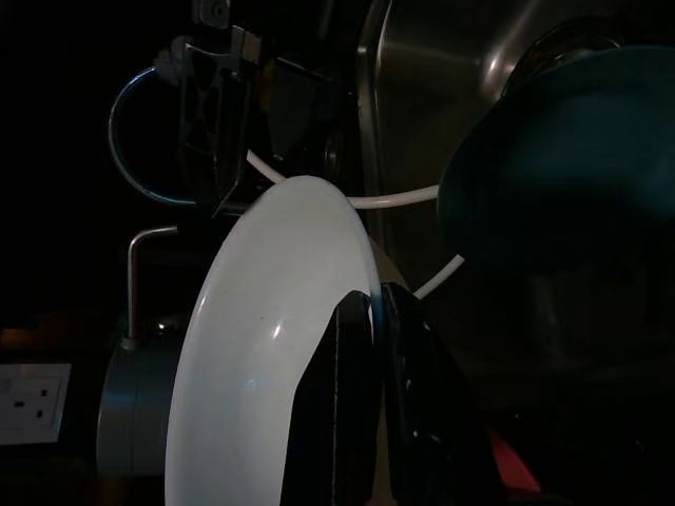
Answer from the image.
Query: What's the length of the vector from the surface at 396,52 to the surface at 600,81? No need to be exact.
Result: 0.35 m or so.
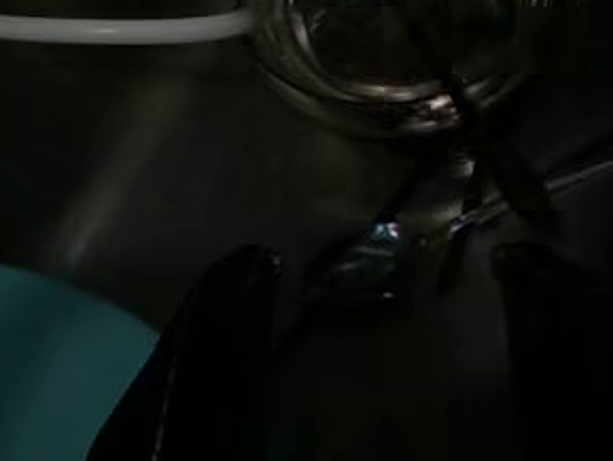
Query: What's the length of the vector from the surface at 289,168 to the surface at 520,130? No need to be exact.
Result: 0.11 m or so.
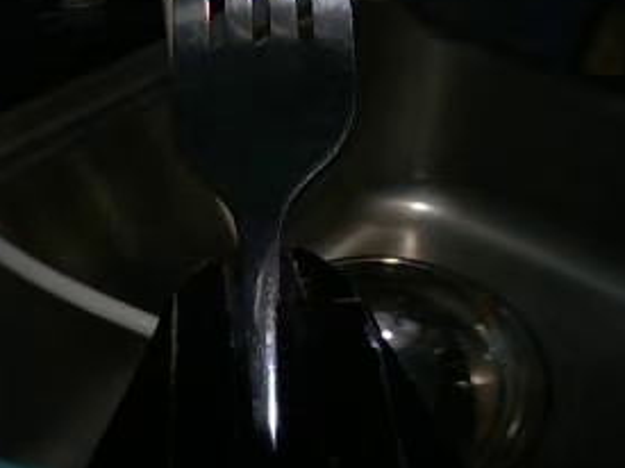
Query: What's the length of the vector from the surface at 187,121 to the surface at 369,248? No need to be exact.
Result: 0.52 m or so.
